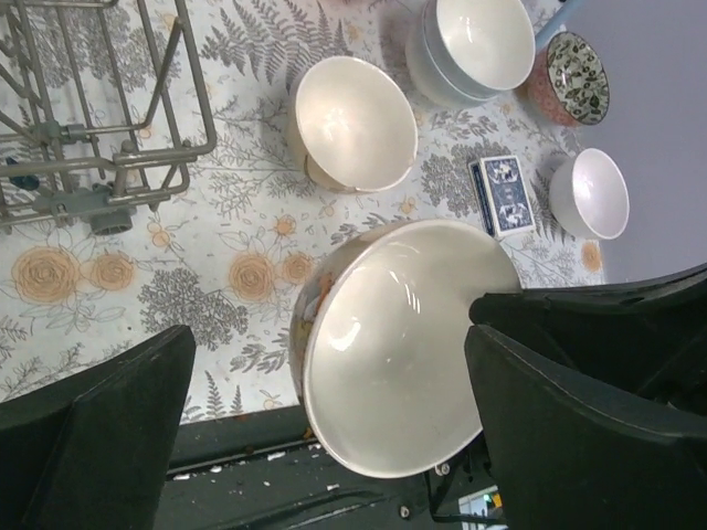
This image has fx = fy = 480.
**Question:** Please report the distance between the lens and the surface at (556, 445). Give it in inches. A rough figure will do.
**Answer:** 4

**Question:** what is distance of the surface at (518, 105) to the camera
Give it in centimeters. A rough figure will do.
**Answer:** 60

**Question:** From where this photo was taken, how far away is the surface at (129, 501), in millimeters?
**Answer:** 100

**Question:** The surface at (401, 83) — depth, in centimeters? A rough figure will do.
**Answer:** 51

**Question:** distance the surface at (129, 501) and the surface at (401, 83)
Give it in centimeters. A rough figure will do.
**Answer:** 48

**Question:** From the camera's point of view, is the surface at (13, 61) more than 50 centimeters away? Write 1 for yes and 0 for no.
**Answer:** 0

